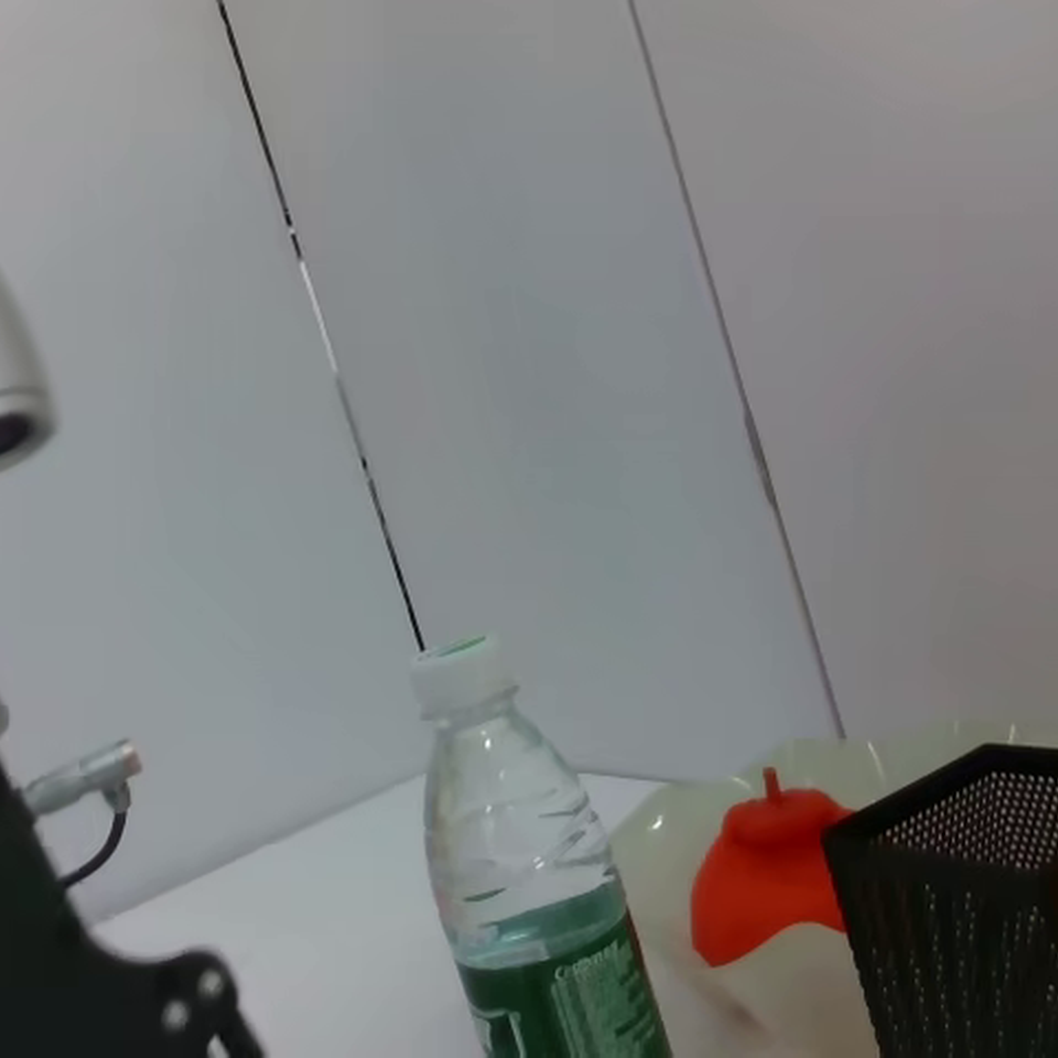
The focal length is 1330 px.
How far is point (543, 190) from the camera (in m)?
0.754
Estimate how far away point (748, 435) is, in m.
0.673
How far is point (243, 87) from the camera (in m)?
0.991
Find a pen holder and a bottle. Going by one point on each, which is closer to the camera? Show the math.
Pen holder: at (995, 904), depth: about 31.8 cm
Bottle: at (543, 929), depth: about 41.1 cm
Comparison: 31.8 < 41.1
Closer to the camera: pen holder
